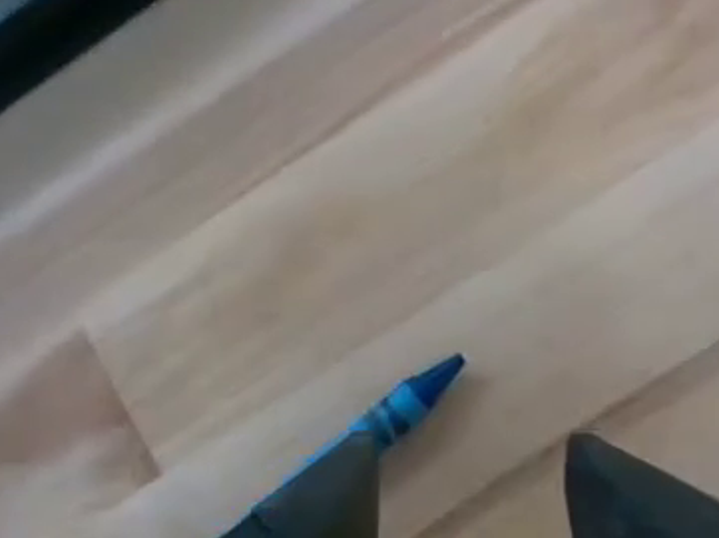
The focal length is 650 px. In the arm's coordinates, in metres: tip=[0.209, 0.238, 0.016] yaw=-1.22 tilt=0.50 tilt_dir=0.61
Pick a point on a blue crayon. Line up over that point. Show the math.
Blue crayon: pixel (407, 405)
Spot straight below the gripper: (481, 457)
Gap right in the image ≈ -0.015 m
Gap up in the image ≈ 0.010 m
Image right, in the arm's axes = (cos(yaw), sin(yaw)) = (cos(-1.22), sin(-1.22)) = (0.344, -0.939)
Image up, in the arm's axes = (-sin(yaw), cos(yaw)) = (0.939, 0.344)
Move = gap right × image right + gap up × image up = -0.015 × (0.344, -0.939) + 0.010 × (0.939, 0.344) = (0.004, 0.018) m
Goal = tip + move = (0.209, 0.238) + (0.004, 0.018) = (0.213, 0.256) m
Distance to move = √(0.004² + 0.018²) = 0.018 m
Lined up to begin with (within 0.02 m)? 0.018 < 0.02, so yes
